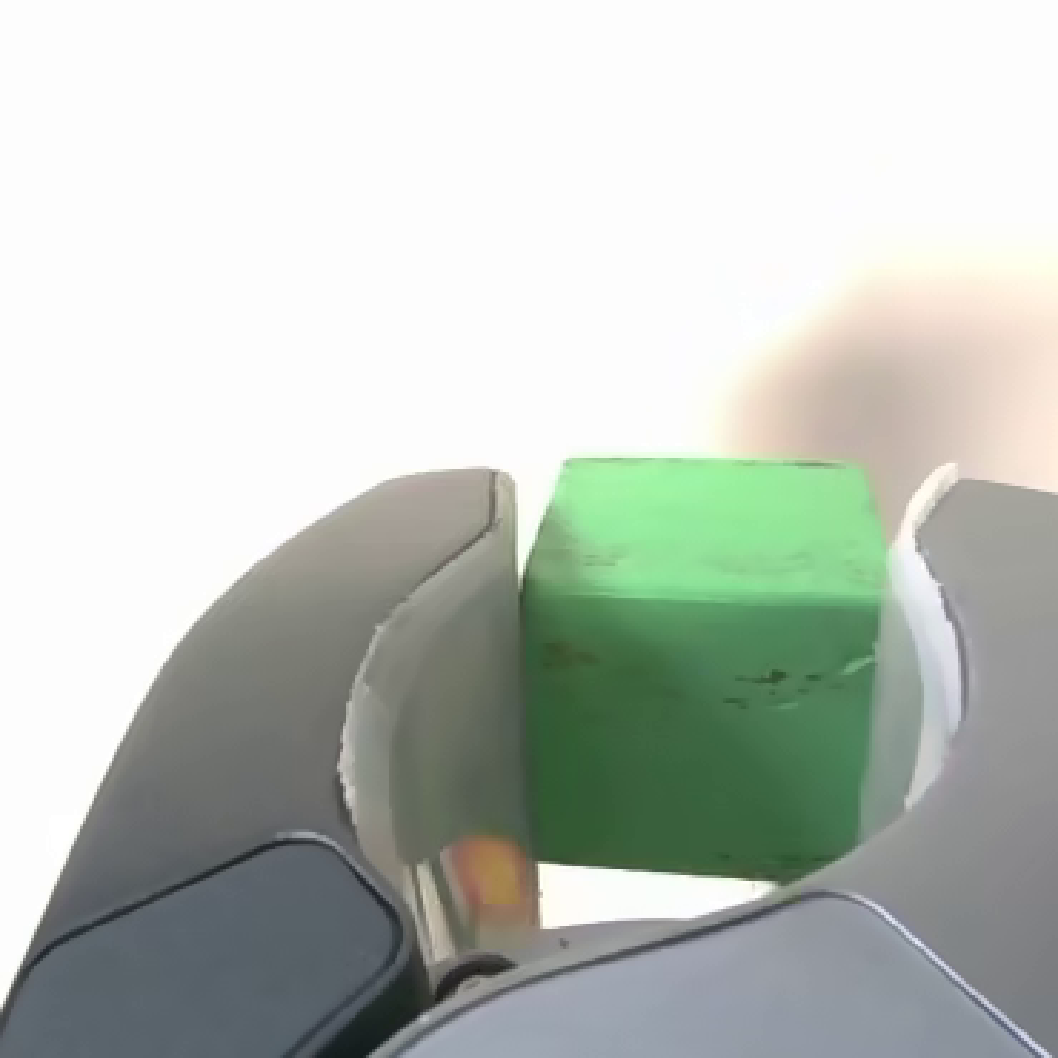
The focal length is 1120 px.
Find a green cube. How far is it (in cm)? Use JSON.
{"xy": [699, 664], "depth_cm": 11.4}
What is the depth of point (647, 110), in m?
0.241
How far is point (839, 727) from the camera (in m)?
0.114
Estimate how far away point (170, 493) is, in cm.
29.7
